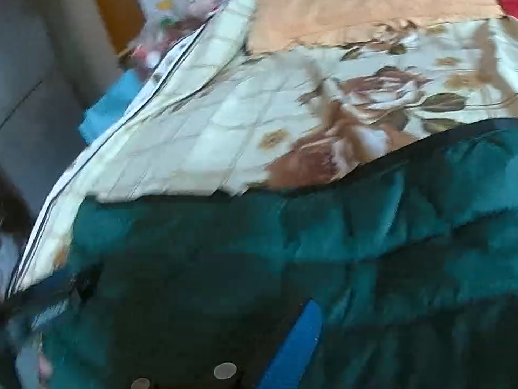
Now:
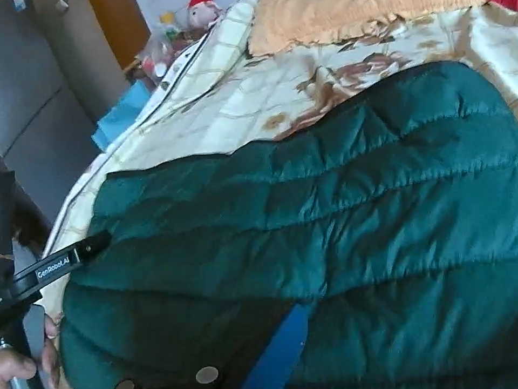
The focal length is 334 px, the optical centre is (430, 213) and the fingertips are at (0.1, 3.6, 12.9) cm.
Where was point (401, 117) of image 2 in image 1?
[453, 201]
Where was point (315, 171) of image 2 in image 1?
[343, 254]
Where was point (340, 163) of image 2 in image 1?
[377, 251]
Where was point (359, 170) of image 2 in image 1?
[399, 265]
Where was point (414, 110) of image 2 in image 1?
[471, 194]
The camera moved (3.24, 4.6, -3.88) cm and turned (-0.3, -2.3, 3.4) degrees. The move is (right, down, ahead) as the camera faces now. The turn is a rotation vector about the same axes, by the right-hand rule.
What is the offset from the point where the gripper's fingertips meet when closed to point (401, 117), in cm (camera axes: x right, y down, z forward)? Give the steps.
In image 1: (453, 201)
Lens distortion: small
Corrected for the turn = (453, 201) rotated by (0.3, 2.3, -3.4) degrees = (466, 197)
Shift in y = 197 - 117 = 80 px
Pixels from centre = 197 - 213 = -16 px
Depth = (focal length * move down - pixels from centre * move ahead) / shift = (334 * 4.6 - (-16) * (-3.88)) / 80 = (1536.4 - 62.08) / 80 = 1474.32 / 80 = 18.4 cm
Right of the camera ≈ -1.7 cm
Down from the camera ≈ -5.5 cm
Offset = (right, down, depth) - fingertips = (-1.7, -5.5, 18.4) - (0.1, 3.6, 12.9) = (-1.8, -9.1, 5.5) cm
Is that point where the fingertips would close? no
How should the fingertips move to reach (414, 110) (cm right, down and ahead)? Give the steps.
In image 1: (471, 194)
Lens distortion: small
Corrected for the turn = (471, 194) rotated by (0.3, 2.3, -3.4) degrees = (483, 189)
Shift in y = 189 - 110 = 79 px
Pixels from centre = 189 - 213 = -24 px
Depth = (focal length * move down - pixels from centre * move ahead) / shift = (334 * 4.6 - (-24) * (-3.88)) / 79 = (1536.4 - 93.12) / 79 = 1443.28 / 79 = 18.3 cm
Right of the camera ≈ -0.9 cm
Down from the camera ≈ -5.9 cm
Offset = (right, down, depth) - fingertips = (-0.9, -5.9, 18.3) - (0.1, 3.6, 12.9) = (-1.0, -9.5, 5.4) cm
Is that point where the fingertips would close? no
